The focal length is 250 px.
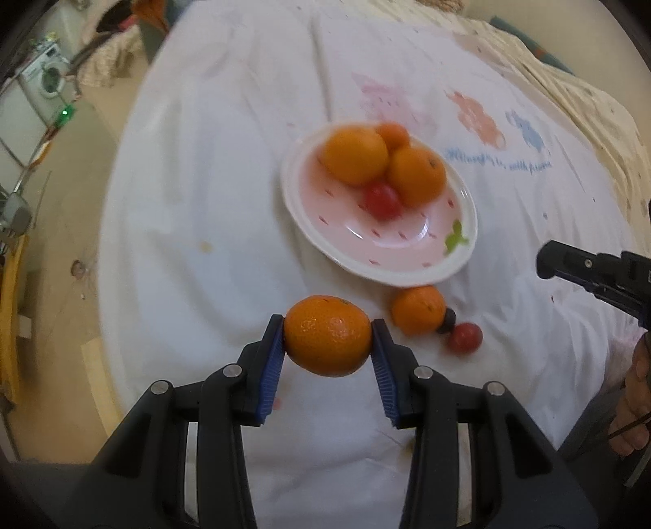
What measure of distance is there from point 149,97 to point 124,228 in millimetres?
198

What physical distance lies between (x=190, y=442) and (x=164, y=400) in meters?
0.086

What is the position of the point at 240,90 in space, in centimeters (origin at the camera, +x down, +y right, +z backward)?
(-22.8, -11.5, -26.3)

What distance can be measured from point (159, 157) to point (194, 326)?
17.7cm

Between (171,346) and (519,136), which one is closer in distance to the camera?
(171,346)

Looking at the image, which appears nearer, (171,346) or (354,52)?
(171,346)

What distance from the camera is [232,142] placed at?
0.229 m

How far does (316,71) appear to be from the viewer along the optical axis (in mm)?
305

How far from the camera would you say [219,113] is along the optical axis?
235 millimetres

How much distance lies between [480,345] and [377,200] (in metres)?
0.165

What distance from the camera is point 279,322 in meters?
0.109

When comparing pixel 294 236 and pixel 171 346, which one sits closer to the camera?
pixel 171 346

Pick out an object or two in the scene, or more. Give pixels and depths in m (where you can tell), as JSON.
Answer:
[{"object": "mandarin", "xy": [328, 341], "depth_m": 0.097}, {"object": "pink plate", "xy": [407, 261], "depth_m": 0.215}, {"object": "loose orange", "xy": [419, 310], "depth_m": 0.175}, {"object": "small dark fruit", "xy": [448, 320], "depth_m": 0.189}, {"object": "red tomato", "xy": [381, 200], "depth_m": 0.215}, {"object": "washing machine", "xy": [45, 77]}]

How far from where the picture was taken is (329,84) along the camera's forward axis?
295mm

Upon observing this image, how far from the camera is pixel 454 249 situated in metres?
0.212

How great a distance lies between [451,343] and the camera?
184 mm

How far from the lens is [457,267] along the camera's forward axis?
0.634 ft

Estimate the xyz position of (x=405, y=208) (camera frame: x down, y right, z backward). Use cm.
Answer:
(-5.3, 8.0, -24.4)
